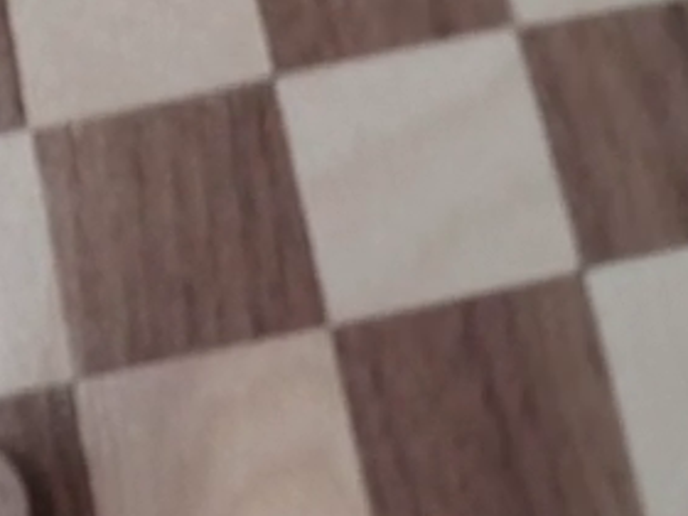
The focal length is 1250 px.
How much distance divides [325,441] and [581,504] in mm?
29

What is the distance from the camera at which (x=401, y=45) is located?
15.1 cm

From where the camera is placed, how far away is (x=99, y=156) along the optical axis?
5.72 inches

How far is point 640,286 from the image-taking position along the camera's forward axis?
145 millimetres

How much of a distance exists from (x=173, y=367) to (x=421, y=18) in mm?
52

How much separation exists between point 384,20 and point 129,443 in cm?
5.9

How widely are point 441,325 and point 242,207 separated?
0.087 feet

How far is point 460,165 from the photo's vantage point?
147 millimetres

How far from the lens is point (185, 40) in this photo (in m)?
0.149

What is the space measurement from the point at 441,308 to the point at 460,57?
0.031 metres

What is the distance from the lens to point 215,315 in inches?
5.56

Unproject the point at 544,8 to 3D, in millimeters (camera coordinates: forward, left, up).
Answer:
(153, -25, 30)

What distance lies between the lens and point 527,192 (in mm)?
147

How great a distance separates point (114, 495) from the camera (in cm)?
13.6

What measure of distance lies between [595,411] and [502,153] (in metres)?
0.032

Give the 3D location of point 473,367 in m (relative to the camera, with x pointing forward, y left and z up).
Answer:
(0.141, -0.015, -0.012)

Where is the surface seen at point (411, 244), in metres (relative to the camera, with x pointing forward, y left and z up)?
(0.144, -0.008, 0.002)

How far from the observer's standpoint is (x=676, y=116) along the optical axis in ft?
0.492
